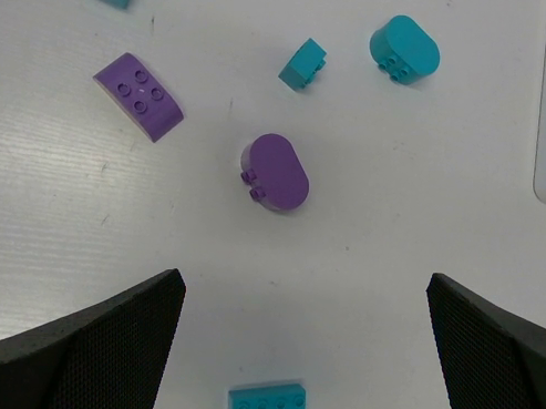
Turned upside down by a half turn, would the image show the teal rounded lego located at (404, 51) in its left half? -> yes
Which side of the teal rounded lego located at (404, 51), left or right in the camera view, faces away from the small purple brick located at (129, 82)? -> right
